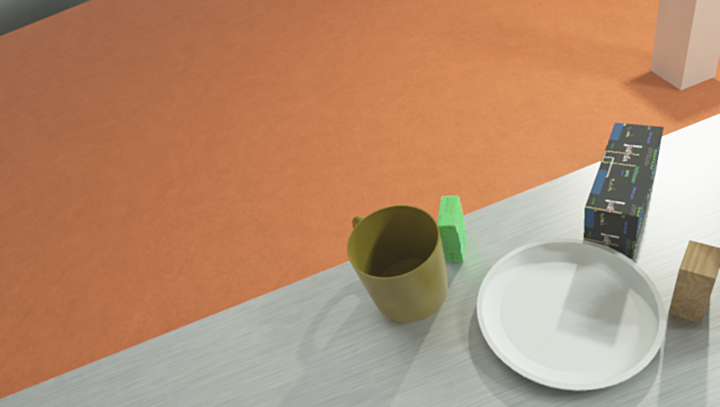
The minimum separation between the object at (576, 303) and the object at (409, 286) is 3.2 cm.
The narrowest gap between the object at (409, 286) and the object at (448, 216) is 0.6 cm.
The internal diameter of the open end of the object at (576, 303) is 14.3 cm.
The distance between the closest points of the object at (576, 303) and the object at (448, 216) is 3.5 cm.
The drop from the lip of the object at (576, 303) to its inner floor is 1.1 cm.
